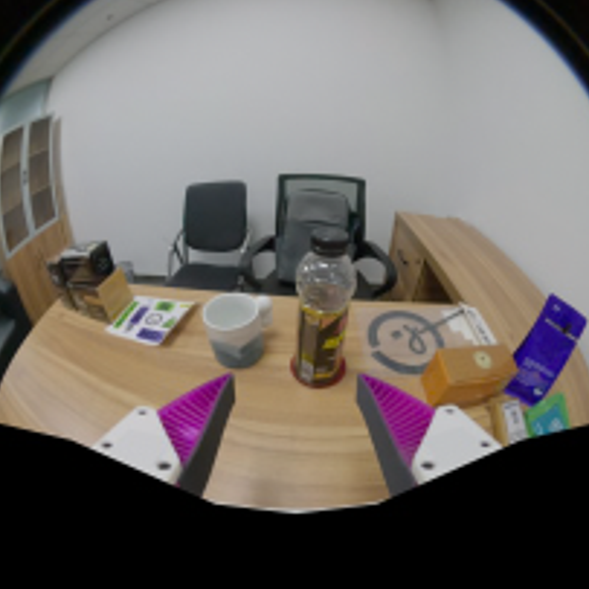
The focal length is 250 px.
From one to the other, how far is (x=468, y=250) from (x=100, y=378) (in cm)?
116.6

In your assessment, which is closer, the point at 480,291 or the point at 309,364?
the point at 309,364

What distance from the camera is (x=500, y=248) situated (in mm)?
879

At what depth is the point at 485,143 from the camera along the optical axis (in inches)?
32.29

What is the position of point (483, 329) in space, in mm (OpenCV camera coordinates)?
(416, 83, 441)

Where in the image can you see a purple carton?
[546,352]

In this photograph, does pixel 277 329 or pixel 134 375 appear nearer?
pixel 134 375

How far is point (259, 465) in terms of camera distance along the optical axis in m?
0.262

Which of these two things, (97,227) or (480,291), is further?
(97,227)

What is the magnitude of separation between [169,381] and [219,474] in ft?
0.586

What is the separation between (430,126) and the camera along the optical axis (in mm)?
1118

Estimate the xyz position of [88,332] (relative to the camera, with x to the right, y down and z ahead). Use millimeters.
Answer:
(-469, 93, 425)

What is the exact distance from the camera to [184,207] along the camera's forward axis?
1310 millimetres

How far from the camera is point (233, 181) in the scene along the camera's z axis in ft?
4.120

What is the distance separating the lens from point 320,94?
111.5 cm

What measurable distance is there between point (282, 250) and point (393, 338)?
72.1 cm

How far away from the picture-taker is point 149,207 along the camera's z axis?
1.576 metres

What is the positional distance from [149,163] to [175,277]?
2.948 feet
